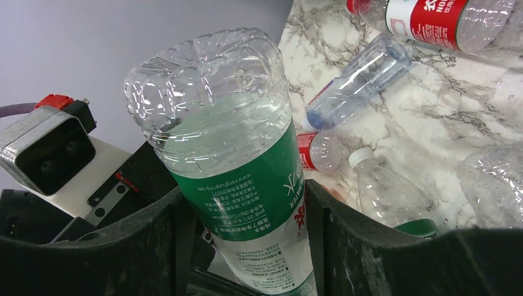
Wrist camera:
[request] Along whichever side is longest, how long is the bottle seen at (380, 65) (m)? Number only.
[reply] 0.170
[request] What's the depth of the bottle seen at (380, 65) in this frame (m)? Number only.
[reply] 0.331
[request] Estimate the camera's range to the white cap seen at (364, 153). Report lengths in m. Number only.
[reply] 0.335
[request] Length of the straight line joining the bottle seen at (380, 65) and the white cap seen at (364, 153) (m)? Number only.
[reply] 0.112
